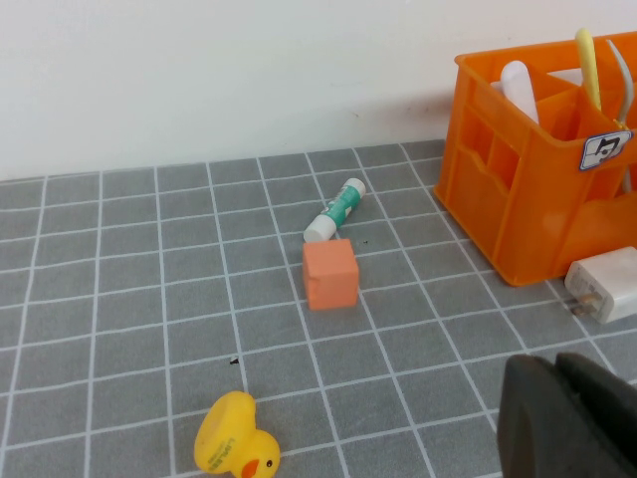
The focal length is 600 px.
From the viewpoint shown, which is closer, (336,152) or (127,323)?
(127,323)

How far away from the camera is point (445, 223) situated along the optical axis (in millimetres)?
555

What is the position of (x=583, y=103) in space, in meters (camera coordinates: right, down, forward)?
(0.205, -0.110, 0.463)

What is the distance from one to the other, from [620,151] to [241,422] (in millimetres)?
306

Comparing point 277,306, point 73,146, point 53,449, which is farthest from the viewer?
point 73,146

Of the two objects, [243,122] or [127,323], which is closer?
[127,323]

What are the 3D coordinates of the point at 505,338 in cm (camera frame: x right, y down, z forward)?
(14.2, 6.8, 45.1)

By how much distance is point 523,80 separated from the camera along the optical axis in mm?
435

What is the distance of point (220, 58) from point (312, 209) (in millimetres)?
165

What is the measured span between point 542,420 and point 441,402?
1.103 feet

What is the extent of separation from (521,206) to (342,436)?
0.211 meters

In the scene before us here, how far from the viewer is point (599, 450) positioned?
0.077m

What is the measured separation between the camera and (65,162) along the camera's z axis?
1.990 ft

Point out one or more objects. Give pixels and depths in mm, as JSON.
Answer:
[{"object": "grey fork", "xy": [628, 87], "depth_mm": 455}, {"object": "white plug", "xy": [607, 289], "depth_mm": 448}, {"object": "holder", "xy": [518, 199], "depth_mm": 445}, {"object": "white spoon", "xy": [518, 89], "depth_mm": 438}, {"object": "yellow fork", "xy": [587, 60], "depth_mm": 444}]

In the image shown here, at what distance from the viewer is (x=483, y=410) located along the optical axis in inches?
15.87

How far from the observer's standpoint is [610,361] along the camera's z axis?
0.434m

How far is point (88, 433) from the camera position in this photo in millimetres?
390

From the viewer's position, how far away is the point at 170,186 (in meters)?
0.598
